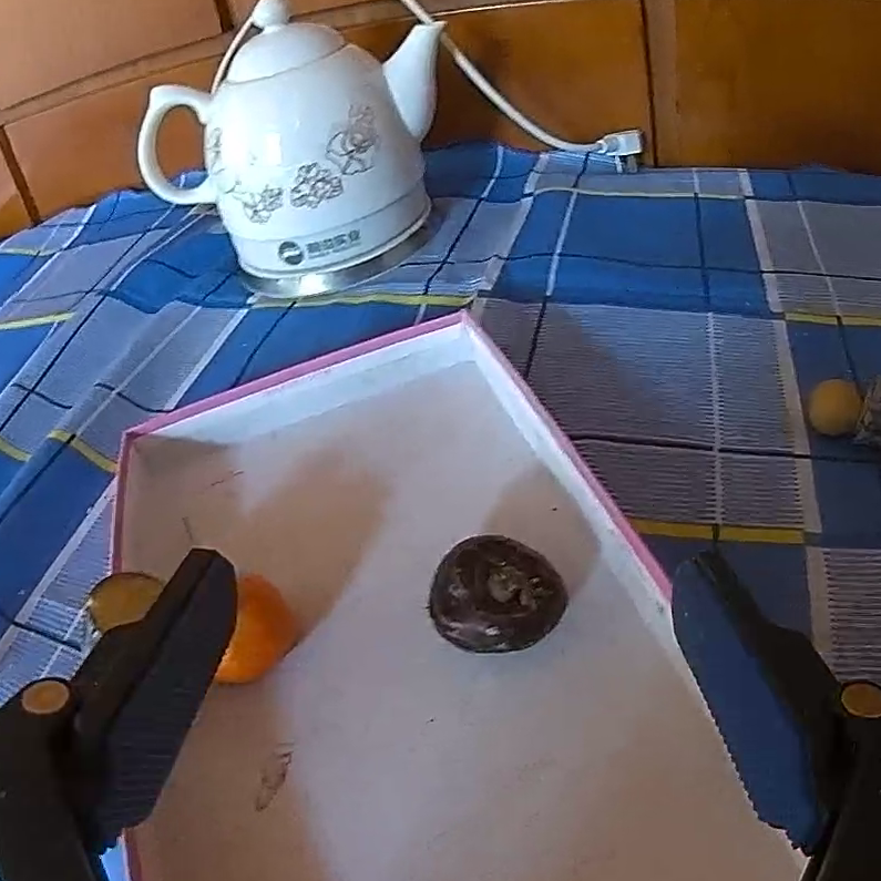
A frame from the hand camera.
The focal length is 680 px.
Q1. Work out how far the white ceramic kettle @ (315,177) is from the dark round fruit @ (500,593). Reply in plain English.
A1. Around 29.2 cm, point to point.

Q2. Give me the width of the dark round fruit, please. Reply in plain English.
A2. 4.5 cm or so.

Q3. Which has the larger distance to the camera, the white ceramic kettle or the dark round fruit? Reply in plain English.
A3. The white ceramic kettle is farther.

